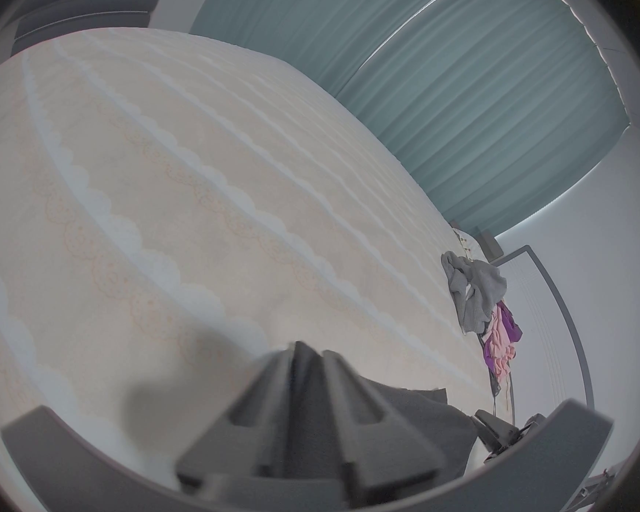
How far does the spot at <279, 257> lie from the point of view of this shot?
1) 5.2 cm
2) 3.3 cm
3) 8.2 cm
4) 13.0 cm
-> 4
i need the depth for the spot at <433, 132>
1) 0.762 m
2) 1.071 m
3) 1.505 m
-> 2
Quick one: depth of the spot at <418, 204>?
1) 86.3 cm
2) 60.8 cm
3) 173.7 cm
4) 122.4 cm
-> 2
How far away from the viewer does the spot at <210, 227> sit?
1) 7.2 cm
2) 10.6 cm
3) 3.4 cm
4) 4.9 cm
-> 2
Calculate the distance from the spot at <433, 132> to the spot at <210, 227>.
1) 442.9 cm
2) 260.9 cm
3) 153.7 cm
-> 3
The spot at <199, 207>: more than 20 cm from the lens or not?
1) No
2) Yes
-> 1
